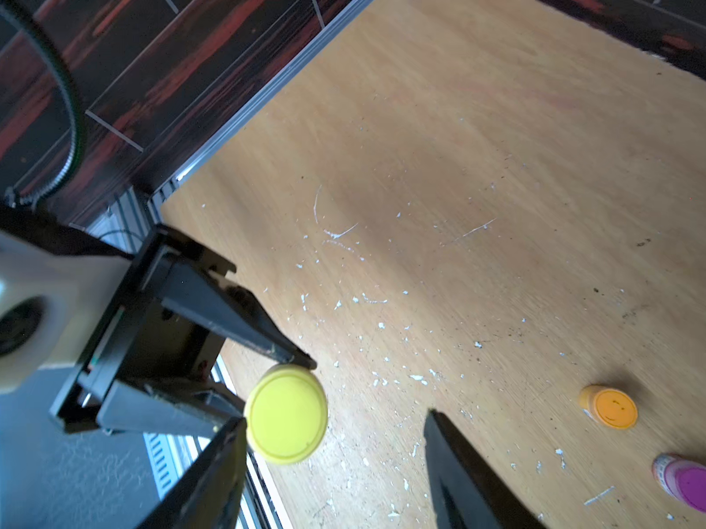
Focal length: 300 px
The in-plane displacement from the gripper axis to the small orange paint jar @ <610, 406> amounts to 0.259 m to the right and 0.146 m down.
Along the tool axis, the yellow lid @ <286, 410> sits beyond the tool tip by 0.017 m.
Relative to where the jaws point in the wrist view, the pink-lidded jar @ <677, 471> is 0.173 m down.
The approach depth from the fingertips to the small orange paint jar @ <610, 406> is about 0.129 m.
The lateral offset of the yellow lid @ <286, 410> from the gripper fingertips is 0.017 m to the left.
